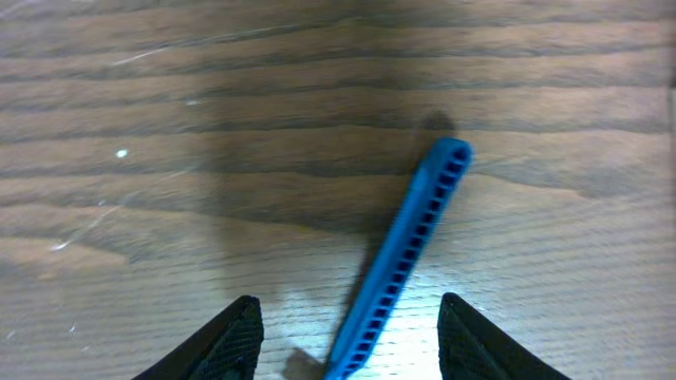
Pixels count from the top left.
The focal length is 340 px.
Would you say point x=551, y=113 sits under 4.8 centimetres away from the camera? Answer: nope
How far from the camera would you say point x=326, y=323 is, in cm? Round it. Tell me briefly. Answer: Point x=326, y=323 lies at roughly 12 centimetres from the camera.
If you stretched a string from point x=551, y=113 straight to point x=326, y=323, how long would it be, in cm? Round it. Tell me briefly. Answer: The segment joining point x=551, y=113 and point x=326, y=323 has a length of 11 centimetres.
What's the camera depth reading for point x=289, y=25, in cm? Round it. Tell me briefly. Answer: The z-distance from the camera to point x=289, y=25 is 11 centimetres.
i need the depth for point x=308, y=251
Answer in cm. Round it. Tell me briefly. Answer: From the lens, point x=308, y=251 is about 12 centimetres away.
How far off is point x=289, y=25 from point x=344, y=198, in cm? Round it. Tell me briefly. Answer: Point x=344, y=198 and point x=289, y=25 are 6 centimetres apart.
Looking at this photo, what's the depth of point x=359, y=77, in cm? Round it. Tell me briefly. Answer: From the lens, point x=359, y=77 is about 11 centimetres away.
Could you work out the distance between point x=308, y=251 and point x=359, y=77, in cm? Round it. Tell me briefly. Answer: From point x=308, y=251 to point x=359, y=77 it is 6 centimetres.
